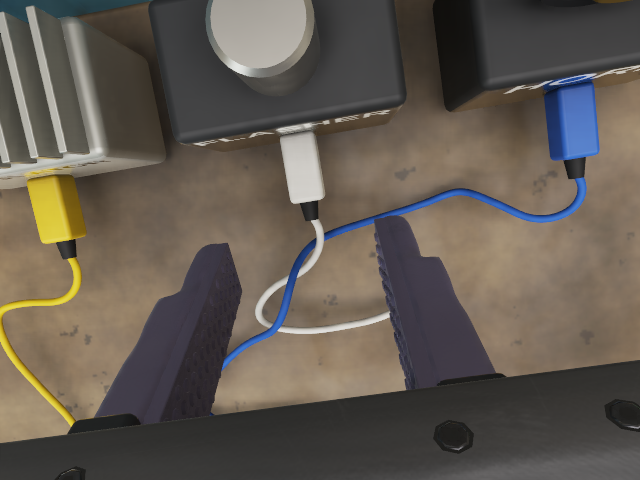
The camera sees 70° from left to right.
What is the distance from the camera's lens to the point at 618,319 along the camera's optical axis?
220 millimetres

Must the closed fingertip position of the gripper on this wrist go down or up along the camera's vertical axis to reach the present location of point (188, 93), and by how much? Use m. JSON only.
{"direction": "up", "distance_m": 0.056}

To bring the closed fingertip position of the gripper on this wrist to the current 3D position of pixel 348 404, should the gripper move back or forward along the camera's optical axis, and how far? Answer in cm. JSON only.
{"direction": "back", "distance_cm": 8.9}

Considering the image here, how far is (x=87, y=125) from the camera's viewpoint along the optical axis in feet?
0.529

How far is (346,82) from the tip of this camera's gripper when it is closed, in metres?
0.060

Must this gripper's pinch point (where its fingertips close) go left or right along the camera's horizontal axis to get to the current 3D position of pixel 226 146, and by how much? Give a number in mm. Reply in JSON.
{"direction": "left", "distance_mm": 35}

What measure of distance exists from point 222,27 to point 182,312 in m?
0.077

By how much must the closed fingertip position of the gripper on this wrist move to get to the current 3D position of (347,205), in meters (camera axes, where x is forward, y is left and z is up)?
(0.067, -0.018, 0.022)

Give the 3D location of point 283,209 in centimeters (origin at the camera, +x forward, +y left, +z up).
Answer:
(22.2, 1.8, 1.5)

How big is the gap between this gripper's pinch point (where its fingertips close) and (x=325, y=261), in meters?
0.072

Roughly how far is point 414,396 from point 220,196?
17.7 centimetres

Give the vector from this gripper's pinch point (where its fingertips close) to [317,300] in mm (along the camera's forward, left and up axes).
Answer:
(75, -4, -25)

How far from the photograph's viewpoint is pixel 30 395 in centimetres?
24.3

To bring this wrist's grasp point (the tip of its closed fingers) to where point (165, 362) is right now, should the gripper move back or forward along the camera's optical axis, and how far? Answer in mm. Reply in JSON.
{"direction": "back", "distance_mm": 54}

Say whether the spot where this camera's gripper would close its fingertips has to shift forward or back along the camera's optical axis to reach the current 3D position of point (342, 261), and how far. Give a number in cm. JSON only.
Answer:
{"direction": "forward", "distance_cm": 7.1}

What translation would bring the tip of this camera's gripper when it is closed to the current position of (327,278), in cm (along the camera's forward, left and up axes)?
(7.3, -0.9, -1.4)

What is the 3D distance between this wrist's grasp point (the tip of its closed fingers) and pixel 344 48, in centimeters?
7.1

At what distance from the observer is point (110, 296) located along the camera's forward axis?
23.3 centimetres

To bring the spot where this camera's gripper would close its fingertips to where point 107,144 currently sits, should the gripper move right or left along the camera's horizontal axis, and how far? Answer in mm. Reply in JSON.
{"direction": "left", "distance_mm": 72}
